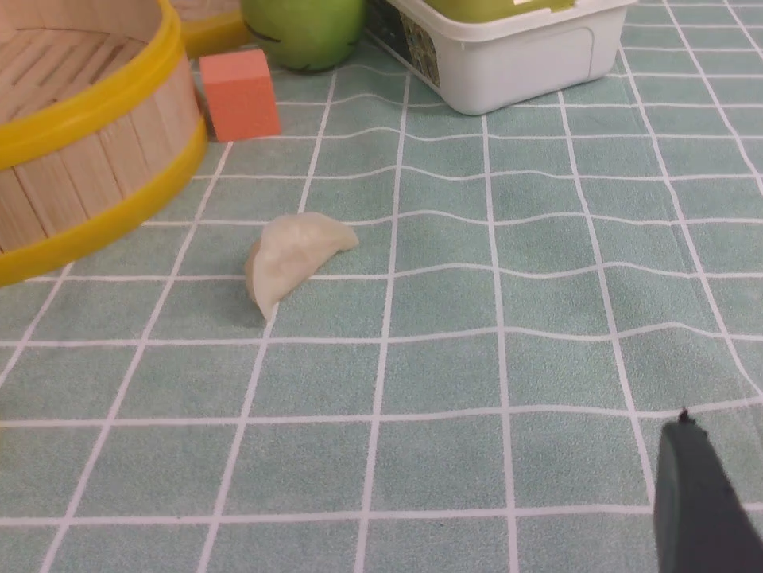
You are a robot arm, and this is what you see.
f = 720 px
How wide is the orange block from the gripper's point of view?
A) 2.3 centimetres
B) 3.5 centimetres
B
